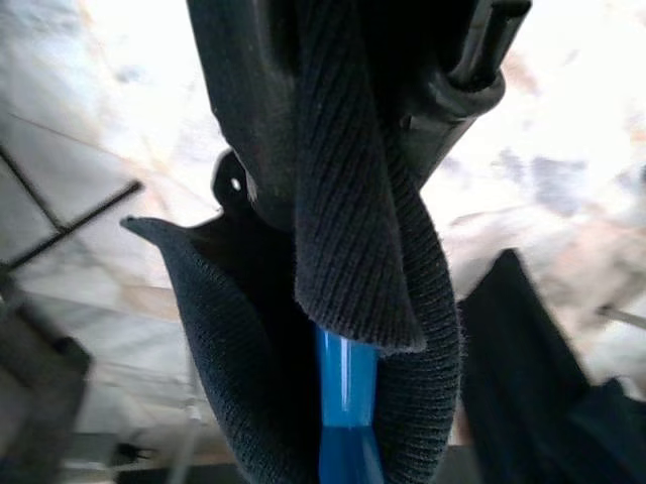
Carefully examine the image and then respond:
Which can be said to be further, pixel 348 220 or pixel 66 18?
pixel 66 18

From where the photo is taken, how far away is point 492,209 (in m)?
0.938

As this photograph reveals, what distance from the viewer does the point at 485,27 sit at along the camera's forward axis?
6.0 centimetres

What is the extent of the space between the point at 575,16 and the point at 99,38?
862mm

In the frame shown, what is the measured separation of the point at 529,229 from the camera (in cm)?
97.2

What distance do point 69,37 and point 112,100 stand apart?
4.89 inches

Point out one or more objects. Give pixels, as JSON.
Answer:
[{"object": "blue hanger", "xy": [345, 404]}]

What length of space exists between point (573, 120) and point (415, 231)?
36.41 inches

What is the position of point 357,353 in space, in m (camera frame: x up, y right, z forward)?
(-0.020, 0.006, 0.077)

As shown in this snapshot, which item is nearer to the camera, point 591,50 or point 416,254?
point 416,254

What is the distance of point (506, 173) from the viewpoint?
882 mm

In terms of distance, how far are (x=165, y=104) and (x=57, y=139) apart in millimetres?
276

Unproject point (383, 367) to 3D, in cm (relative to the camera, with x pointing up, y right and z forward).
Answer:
(-2.4, 1.2, 8.3)

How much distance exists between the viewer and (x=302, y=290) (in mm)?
61

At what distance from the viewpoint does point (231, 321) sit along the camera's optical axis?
96 mm

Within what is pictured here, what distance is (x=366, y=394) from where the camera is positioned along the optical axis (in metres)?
0.081

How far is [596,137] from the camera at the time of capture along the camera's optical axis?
0.827 metres

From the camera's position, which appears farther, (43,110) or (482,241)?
(482,241)
